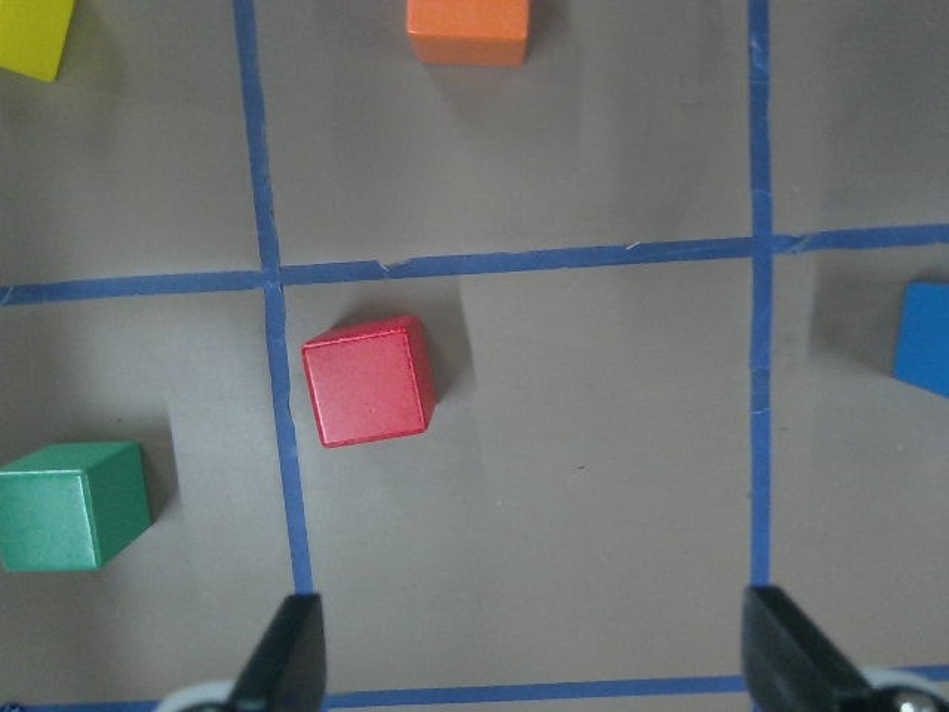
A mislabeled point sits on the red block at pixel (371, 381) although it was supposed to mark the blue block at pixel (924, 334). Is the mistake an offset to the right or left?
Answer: left
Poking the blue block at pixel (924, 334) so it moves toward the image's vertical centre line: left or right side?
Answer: right
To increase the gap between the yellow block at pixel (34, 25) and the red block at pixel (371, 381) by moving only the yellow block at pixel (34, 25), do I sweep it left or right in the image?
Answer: left
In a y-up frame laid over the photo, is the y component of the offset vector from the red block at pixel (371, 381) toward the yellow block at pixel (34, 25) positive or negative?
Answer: positive
